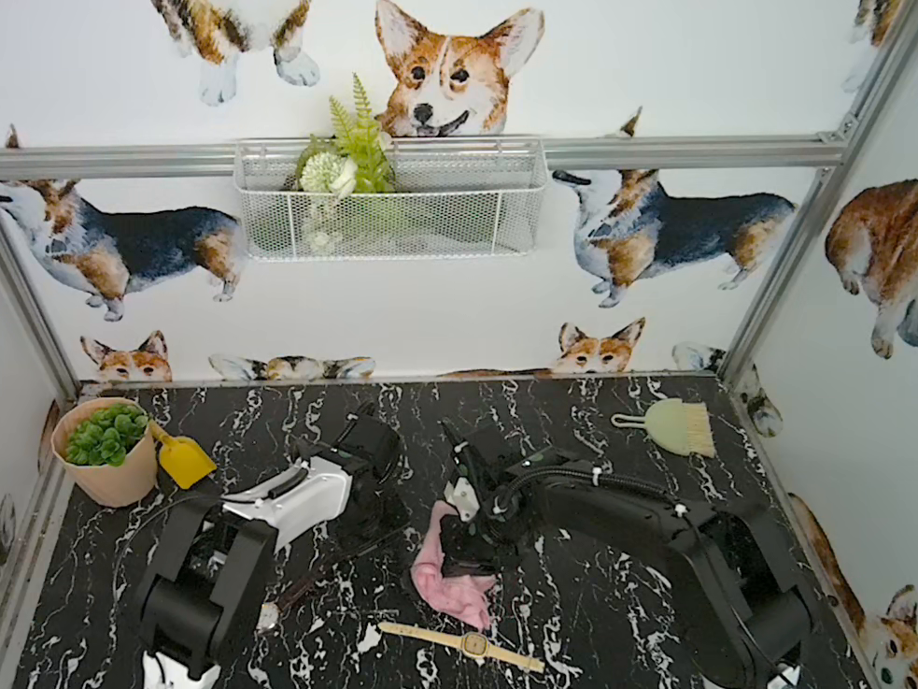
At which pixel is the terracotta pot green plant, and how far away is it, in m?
(108, 447), 0.966 m
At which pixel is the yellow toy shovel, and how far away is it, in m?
(187, 465), 1.118 m
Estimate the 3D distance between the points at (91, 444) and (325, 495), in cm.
44.0
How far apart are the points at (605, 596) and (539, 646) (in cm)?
12.7
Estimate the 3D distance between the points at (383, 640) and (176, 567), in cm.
41.9
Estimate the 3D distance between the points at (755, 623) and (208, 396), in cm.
93.1
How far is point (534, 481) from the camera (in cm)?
70.4
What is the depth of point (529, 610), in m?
0.96
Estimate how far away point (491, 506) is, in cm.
74.8
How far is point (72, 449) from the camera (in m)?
0.98
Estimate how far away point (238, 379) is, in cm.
127.5
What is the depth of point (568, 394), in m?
1.23
